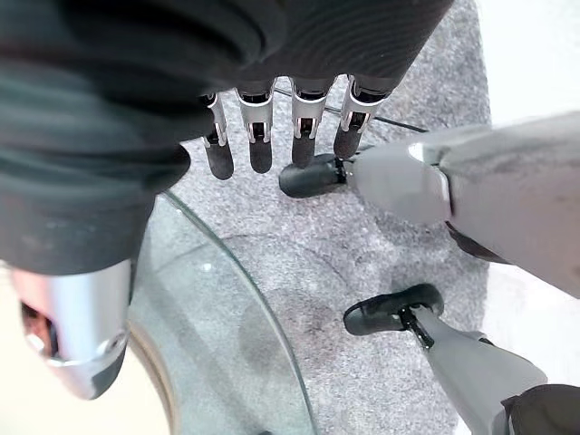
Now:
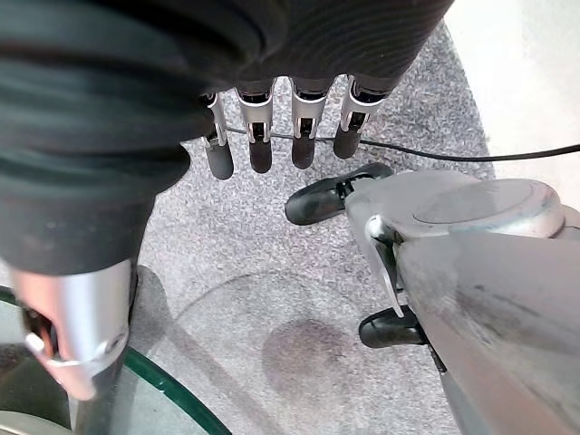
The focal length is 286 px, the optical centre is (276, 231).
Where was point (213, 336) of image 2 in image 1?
[193, 295]
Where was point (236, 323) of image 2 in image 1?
[221, 284]
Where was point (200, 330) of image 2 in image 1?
[181, 287]
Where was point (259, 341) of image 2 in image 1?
[241, 306]
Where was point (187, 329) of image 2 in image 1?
[166, 284]
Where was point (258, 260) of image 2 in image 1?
[259, 222]
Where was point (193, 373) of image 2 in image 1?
[162, 332]
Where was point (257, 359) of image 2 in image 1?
[235, 325]
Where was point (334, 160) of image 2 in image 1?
hidden
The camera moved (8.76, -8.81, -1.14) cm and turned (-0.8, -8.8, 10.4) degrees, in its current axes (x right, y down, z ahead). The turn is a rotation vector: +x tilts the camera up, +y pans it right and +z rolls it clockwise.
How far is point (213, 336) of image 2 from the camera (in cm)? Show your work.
Match in image 1: (193, 295)
Lens distortion: small
Without the rotation = (193, 295) rotated by (0.8, 8.8, -10.4) degrees = (251, 299)
Shift in x = 251 - 213 = 38 px
Pixels from centre = 251 - 276 = -25 px
Depth = (focal length * move right - pixels from centre * move ahead) / shift = (286 * 8.76 - (-25) * (-1.14)) / 38 = (2505.36 - 28.5) / 38 = 2476.86 / 38 = 65.2 cm
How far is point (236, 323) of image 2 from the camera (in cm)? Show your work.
Match in image 1: (221, 284)
Lens distortion: small
Without the rotation = (221, 284) rotated by (0.8, 8.8, -10.4) degrees = (275, 284)
Shift in x = 275 - 236 = 39 px
Pixels from centre = 275 - 276 = -1 px
Depth = (focal length * move right - pixels from centre * move ahead) / shift = (286 * 8.76 - (-1) * (-1.14)) / 39 = (2505.36 - 1.14) / 39 = 2504.22 / 39 = 64.2 cm
